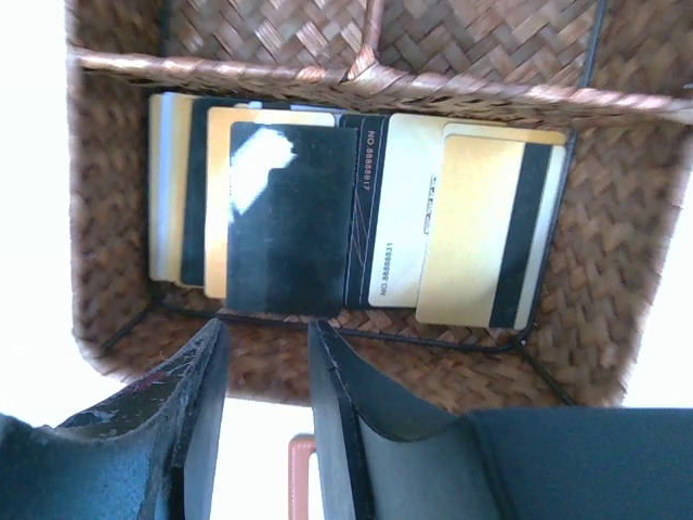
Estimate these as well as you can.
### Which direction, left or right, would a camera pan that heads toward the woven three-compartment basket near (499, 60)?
Right.

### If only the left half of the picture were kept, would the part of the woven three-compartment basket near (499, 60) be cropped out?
Yes.

